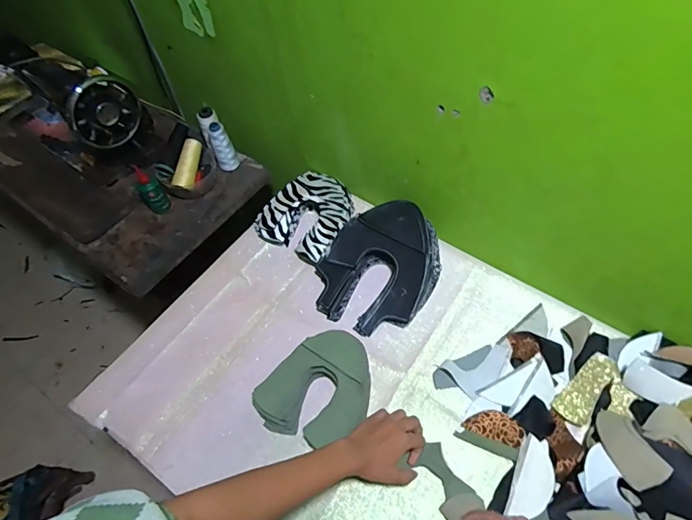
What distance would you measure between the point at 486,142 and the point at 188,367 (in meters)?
0.603

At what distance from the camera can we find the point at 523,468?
1.955 feet

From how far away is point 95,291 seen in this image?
1779 mm

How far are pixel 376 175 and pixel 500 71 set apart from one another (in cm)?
36.5

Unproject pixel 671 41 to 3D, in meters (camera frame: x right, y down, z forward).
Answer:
(0.310, -0.209, 0.392)

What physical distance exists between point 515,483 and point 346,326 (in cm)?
35.9

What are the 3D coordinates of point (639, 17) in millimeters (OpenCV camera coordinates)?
(281, -232, 395)

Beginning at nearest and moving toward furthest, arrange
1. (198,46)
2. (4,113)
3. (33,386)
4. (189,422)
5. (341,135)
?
1. (189,422)
2. (341,135)
3. (198,46)
4. (4,113)
5. (33,386)

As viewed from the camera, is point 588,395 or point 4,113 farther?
point 4,113

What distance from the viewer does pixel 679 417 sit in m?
0.575

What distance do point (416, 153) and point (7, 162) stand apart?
3.380ft

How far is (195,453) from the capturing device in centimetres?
67.9

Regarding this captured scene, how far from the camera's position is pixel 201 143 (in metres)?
0.954

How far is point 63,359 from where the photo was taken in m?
1.658

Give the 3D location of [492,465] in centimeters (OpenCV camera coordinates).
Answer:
(21.5, 30.0, 61.1)

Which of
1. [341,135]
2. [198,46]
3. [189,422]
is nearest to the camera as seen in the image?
[189,422]

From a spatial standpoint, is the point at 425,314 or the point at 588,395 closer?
the point at 588,395

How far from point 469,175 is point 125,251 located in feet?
2.287

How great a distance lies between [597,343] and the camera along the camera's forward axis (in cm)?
67.0

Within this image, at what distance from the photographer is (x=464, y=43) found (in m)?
0.516

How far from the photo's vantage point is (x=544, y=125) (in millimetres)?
540

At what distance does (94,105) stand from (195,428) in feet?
2.097

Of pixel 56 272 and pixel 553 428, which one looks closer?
pixel 553 428
